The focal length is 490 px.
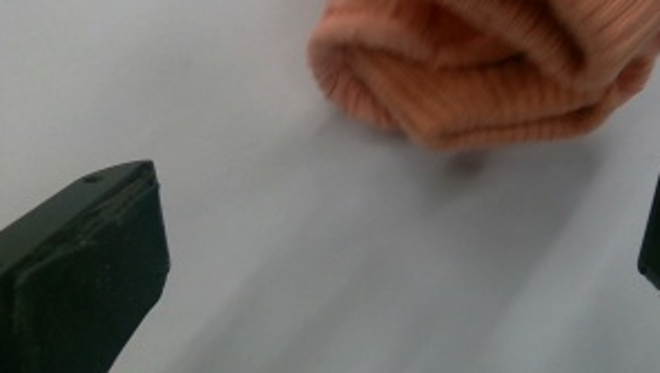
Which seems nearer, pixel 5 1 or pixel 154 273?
pixel 154 273

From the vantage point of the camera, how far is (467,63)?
0.385 feet

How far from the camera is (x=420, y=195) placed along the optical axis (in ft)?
0.49

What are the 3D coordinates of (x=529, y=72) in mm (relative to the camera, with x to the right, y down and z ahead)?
(49, -28, 114)

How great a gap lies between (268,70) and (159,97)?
36mm

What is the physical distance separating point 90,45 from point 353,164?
0.10 meters

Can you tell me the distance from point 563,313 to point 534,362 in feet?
0.06

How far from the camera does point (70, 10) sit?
6.92 inches

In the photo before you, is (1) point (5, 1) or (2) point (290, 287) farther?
(1) point (5, 1)

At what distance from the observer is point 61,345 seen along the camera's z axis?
0.209 ft

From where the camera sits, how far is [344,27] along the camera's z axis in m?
0.12

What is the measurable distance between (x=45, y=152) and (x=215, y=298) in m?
0.07

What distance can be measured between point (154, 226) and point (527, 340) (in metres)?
0.10

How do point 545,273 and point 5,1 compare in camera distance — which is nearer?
point 545,273

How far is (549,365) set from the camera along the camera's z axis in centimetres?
13.0

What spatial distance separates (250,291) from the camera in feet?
0.45

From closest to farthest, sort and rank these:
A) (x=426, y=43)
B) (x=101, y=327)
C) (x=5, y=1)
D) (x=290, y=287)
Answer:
(x=101, y=327), (x=426, y=43), (x=290, y=287), (x=5, y=1)

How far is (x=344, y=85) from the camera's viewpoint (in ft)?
0.45

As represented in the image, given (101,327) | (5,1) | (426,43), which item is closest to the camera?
(101,327)

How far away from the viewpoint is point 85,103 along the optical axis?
0.16m

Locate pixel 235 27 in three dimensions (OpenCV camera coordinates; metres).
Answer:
(-0.033, -0.056, 0.174)

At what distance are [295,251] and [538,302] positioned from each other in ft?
0.24

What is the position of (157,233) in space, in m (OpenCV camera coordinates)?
(-0.030, 0.008, 0.086)
